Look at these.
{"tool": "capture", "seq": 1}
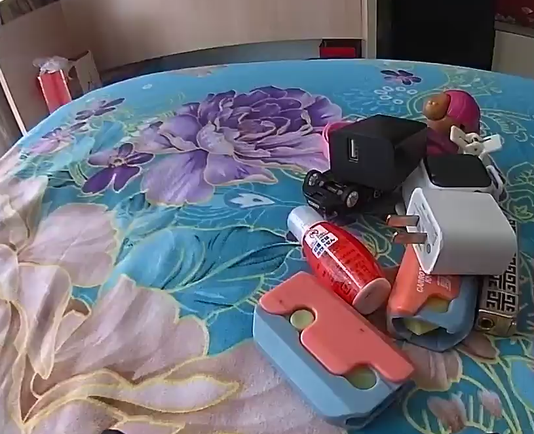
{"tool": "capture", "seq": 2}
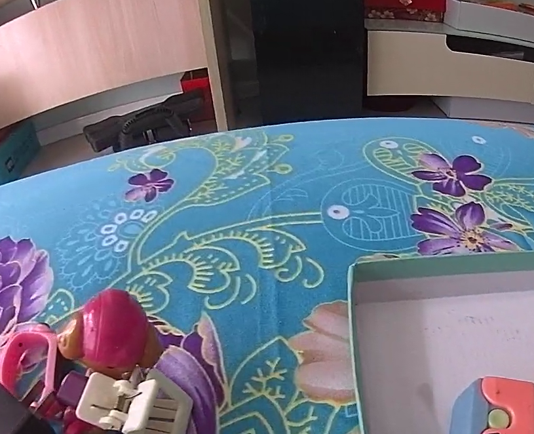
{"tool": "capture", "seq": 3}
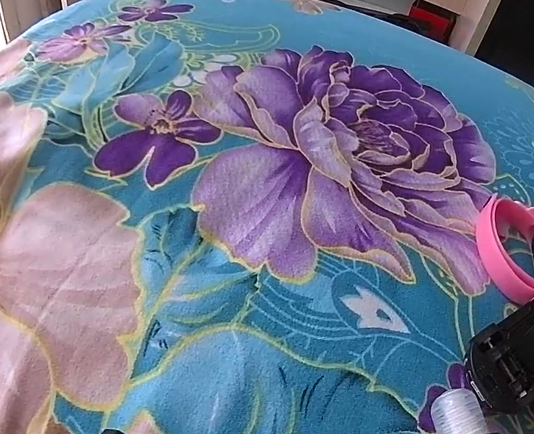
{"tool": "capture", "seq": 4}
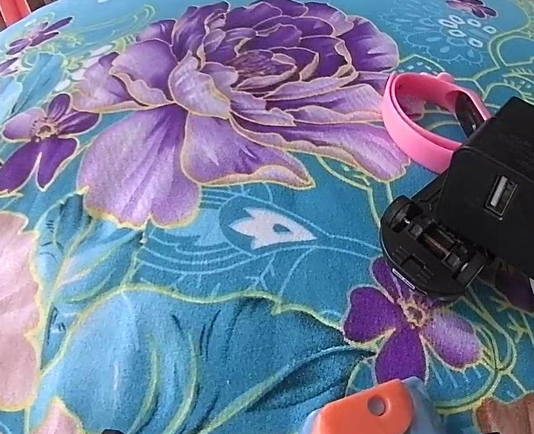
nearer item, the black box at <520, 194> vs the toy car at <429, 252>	the black box
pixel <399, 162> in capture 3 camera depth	22.0 cm
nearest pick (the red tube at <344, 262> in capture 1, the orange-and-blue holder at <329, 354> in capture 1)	the orange-and-blue holder
